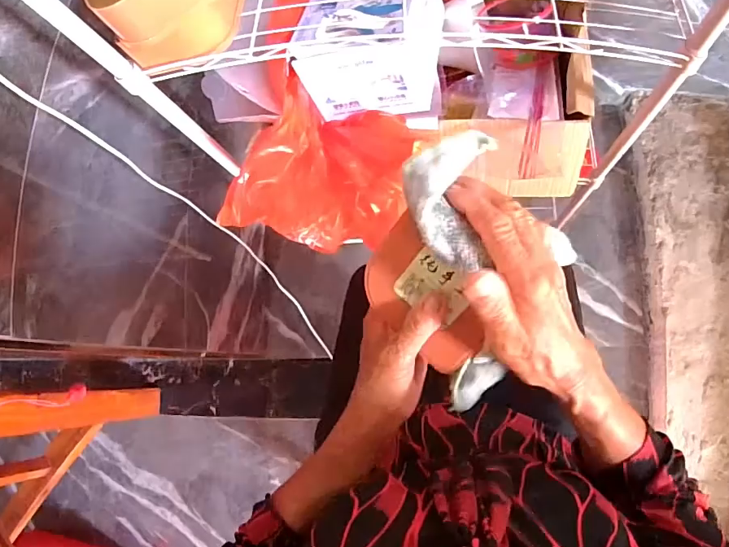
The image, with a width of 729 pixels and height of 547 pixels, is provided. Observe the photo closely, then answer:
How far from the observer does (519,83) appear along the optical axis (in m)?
0.610

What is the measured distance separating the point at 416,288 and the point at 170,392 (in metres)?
1.122

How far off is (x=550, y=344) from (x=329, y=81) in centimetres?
37.4

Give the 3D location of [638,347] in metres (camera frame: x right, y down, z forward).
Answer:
(0.665, 0.168, 1.080)

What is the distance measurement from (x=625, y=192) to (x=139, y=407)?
4.450 ft

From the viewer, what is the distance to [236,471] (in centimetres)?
113.9

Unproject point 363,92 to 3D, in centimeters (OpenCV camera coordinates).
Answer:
(-0.2, -19.7, 52.0)

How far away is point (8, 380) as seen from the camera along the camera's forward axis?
1.317 m

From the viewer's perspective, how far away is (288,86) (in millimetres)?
507

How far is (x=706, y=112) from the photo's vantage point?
1.054 m

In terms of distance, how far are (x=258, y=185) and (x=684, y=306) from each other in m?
1.002

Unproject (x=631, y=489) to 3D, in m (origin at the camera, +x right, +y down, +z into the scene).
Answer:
(0.216, 0.171, 0.336)

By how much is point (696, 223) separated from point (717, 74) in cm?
38.8

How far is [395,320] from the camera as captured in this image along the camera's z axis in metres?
0.365

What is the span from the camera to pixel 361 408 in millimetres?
364

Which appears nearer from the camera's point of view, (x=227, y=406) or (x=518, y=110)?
(x=518, y=110)

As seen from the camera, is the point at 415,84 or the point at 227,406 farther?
the point at 227,406

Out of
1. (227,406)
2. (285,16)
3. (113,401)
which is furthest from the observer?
(227,406)

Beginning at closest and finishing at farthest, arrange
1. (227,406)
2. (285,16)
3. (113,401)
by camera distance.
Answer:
(285,16), (113,401), (227,406)

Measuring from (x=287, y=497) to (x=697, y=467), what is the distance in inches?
40.09

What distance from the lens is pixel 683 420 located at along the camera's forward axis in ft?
3.068

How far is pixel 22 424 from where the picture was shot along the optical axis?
2.534 ft

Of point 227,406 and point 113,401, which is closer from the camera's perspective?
point 113,401
